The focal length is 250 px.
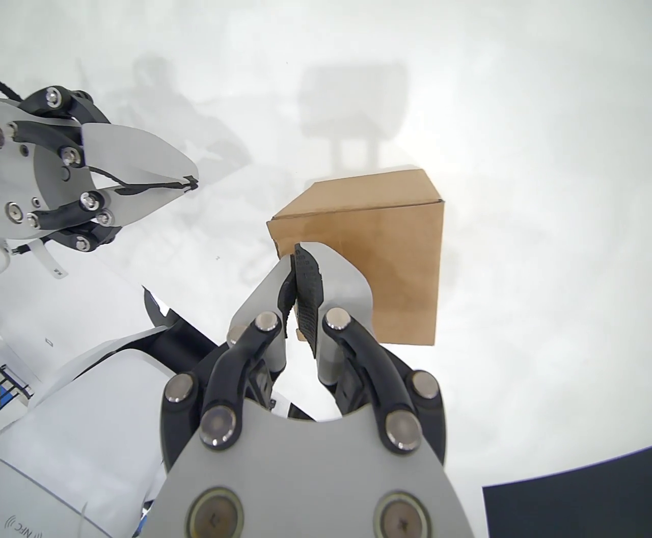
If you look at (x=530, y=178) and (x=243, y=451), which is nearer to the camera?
(x=243, y=451)

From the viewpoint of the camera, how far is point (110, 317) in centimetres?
159.2

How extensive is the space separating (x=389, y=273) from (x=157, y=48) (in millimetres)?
237

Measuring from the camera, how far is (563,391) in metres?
0.21

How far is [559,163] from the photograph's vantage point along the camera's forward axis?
137 mm

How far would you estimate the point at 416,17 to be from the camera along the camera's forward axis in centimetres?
12.7

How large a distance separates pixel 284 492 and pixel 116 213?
0.499 ft

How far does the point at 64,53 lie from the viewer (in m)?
0.19

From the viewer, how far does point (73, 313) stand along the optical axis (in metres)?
1.72

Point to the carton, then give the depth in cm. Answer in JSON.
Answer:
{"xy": [398, 254], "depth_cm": 10.7}

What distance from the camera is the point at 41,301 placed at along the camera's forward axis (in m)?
1.80

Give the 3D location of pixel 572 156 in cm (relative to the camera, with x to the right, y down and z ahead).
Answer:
(15.7, -6.5, 13.3)

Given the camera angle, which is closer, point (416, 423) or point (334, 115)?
point (416, 423)

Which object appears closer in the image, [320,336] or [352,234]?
[320,336]

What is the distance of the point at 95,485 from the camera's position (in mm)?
251

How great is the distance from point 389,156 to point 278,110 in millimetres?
87

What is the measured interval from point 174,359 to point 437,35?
75.4cm

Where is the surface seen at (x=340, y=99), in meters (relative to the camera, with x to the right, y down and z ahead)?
(0.017, -0.109, 0.160)
